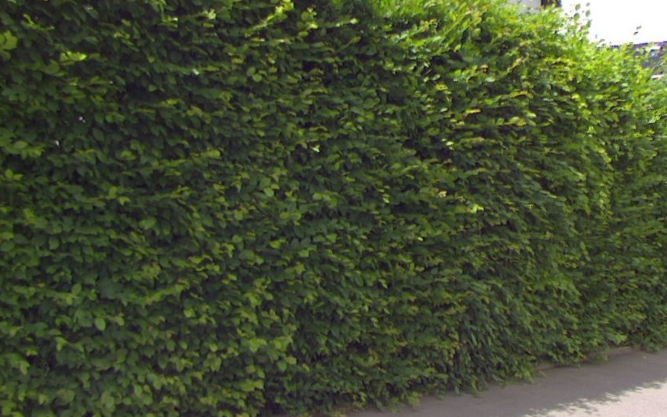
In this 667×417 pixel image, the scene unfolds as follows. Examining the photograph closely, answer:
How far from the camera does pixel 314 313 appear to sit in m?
5.60

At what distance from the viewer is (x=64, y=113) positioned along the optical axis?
13.8 feet

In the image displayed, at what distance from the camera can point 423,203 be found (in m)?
6.10

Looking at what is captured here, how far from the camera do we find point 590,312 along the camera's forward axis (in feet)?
27.0

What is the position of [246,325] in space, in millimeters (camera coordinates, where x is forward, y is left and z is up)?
(5026, 551, -713)

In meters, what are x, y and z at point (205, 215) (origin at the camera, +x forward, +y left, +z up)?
(4.78, 0.78, -0.04)

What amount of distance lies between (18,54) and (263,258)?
6.36 feet

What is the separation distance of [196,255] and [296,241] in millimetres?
769

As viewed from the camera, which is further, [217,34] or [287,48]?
[287,48]

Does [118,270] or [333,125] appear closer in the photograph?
[118,270]

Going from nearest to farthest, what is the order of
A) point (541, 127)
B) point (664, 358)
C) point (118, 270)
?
1. point (118, 270)
2. point (541, 127)
3. point (664, 358)

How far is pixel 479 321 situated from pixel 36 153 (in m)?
3.98

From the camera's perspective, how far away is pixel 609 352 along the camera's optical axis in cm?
823

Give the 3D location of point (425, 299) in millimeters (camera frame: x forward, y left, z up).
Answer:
(6393, -731, -695)

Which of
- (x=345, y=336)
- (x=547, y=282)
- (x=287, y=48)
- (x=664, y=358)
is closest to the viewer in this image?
(x=287, y=48)

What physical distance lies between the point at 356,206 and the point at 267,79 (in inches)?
46.0

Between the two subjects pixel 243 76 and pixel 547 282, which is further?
pixel 547 282

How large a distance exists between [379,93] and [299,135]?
0.80m

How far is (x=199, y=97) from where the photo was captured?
469 cm

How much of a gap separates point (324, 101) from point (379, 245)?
1115mm

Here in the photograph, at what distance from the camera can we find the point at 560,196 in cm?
733

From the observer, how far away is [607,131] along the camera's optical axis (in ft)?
25.1

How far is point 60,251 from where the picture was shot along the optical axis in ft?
14.0
